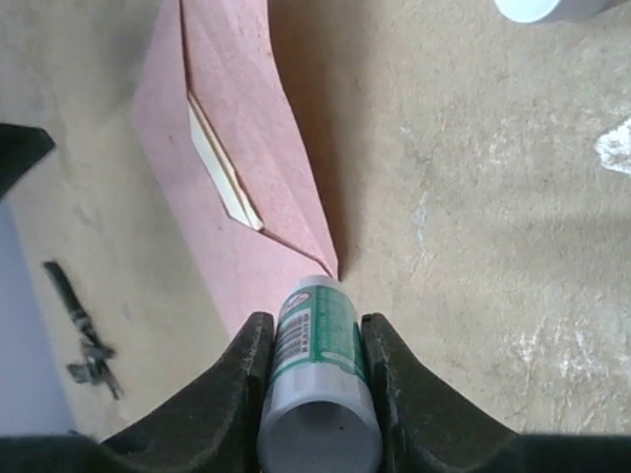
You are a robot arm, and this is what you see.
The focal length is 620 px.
<question>please estimate depth for the surface at (46, 411)
In centimeters, please. Tell me briefly.</question>
<answer>The camera is 80.2 cm from the surface at (46, 411).</answer>
<question>Let me know the depth of the surface at (321, 307). In centimeters, please. Tell me briefly.</question>
<answer>The camera is 13.3 cm from the surface at (321, 307).</answer>
<question>Would you say the surface at (10, 403) sits under 200 cm away from the camera? (Y/N)</question>
<answer>Y</answer>
<question>Identify the one closer to the camera: the surface at (17, 101) or the surface at (104, 54). Tell me briefly.</question>
<answer>It looks like the surface at (104, 54) is nearer.</answer>
<question>The surface at (373, 366) vs the surface at (70, 260): is the first one farther from the camera? (Y/N)</question>
<answer>N</answer>
